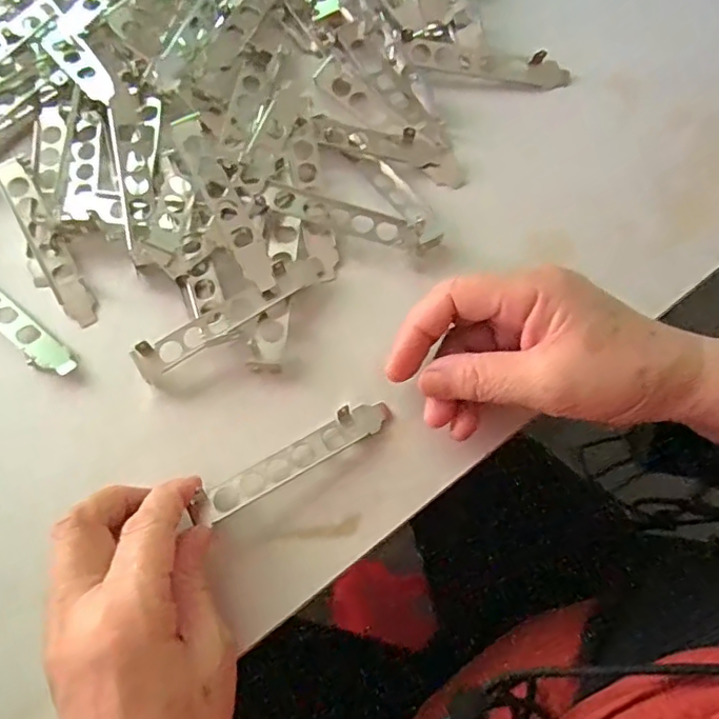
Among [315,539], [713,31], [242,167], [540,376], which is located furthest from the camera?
[713,31]

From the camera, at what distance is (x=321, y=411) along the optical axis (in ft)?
1.091

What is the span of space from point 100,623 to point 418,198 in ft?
0.925

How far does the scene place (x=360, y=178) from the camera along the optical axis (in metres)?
0.370

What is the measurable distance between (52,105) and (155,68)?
2.78 inches

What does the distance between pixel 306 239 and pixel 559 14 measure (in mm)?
238

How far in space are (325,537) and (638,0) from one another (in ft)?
1.308

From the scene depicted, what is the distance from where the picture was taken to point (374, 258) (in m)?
0.360

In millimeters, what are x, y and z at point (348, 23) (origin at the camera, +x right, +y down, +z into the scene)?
(-7, -227, 399)

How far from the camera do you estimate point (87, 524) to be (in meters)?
0.266

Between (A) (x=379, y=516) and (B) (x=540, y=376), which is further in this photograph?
(A) (x=379, y=516)

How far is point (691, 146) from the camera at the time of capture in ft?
1.255

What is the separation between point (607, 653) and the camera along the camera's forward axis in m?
0.348

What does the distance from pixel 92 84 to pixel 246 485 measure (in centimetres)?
27.0

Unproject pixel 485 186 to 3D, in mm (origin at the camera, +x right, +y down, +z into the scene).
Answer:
(80, -109, 373)

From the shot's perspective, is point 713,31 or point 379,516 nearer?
point 379,516

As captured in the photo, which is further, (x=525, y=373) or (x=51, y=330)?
(x=51, y=330)

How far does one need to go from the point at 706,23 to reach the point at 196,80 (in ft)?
1.120

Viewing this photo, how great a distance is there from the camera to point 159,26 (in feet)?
1.252

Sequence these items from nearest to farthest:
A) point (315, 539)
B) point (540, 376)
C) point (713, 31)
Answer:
point (540, 376)
point (315, 539)
point (713, 31)

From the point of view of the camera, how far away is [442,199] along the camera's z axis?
36.9cm

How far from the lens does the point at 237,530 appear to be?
0.316m

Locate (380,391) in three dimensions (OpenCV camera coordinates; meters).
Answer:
(0.012, 0.018, 0.339)
